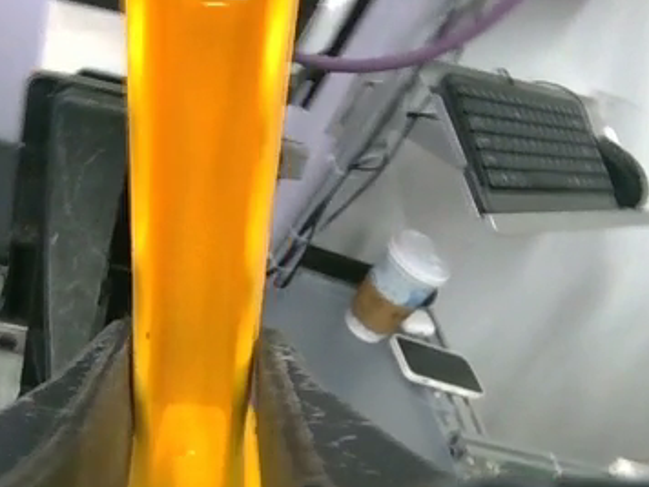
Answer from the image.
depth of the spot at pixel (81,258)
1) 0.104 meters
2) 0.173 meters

2)

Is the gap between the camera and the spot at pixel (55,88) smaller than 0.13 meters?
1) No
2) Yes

1)

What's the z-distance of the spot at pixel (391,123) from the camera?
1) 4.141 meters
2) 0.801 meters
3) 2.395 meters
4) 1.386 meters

2)

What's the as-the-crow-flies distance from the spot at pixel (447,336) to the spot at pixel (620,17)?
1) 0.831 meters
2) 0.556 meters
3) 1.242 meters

2)

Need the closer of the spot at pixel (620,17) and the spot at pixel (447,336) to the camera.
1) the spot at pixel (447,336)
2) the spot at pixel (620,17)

2)

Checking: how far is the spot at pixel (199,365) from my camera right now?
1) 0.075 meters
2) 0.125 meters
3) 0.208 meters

2)

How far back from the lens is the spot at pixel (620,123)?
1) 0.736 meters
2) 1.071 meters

2)

